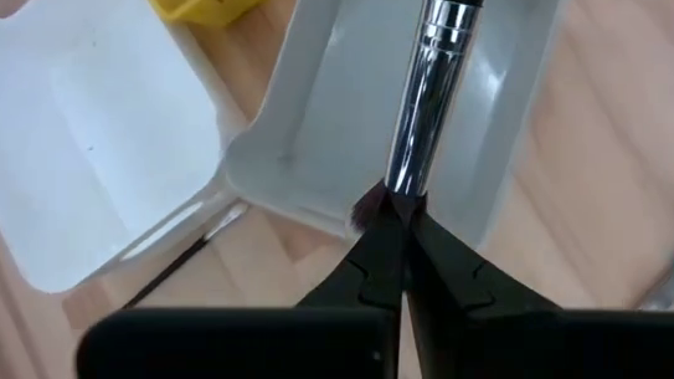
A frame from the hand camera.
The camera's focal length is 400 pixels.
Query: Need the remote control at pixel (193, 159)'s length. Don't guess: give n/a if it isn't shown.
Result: n/a
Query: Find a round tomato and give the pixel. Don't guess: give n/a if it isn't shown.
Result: n/a
Query: Can u tell how long the silver ferrule at pixel (399, 180) is
Don't guess: give n/a if it isn't shown.
Result: I make the silver ferrule at pixel (399, 180) about 4.5 cm.
